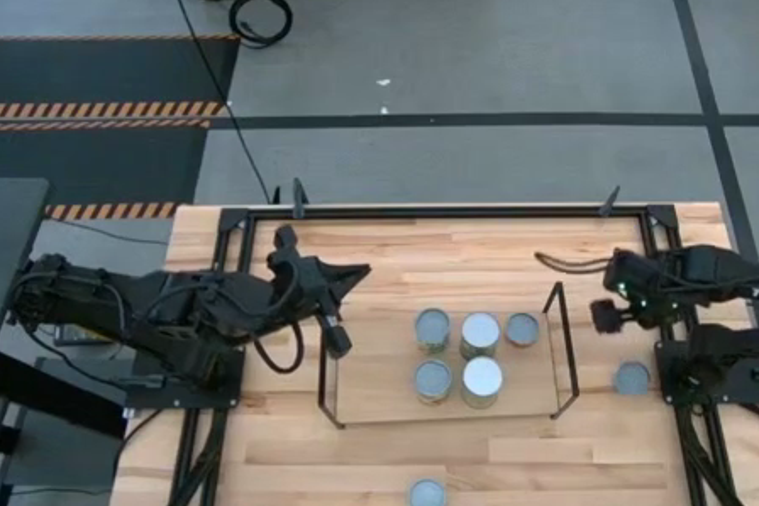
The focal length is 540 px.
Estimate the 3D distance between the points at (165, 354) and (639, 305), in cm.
76.9
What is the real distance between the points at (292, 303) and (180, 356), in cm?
37.1
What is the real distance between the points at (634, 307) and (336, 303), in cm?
49.5
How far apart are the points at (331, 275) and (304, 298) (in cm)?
8.7
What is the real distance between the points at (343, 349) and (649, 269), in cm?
45.5
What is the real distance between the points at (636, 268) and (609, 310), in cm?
12.4
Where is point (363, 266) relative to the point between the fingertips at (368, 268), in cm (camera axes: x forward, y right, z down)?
-0.9, -0.6, -0.2
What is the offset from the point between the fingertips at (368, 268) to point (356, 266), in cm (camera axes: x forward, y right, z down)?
-1.3, -1.4, -0.2
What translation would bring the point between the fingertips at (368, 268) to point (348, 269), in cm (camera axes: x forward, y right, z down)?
-2.1, -2.4, 0.3
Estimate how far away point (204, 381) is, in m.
0.92
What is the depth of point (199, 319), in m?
0.60
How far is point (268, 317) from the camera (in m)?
0.65
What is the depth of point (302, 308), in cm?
65.0
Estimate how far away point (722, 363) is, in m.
0.90
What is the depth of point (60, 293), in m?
0.65
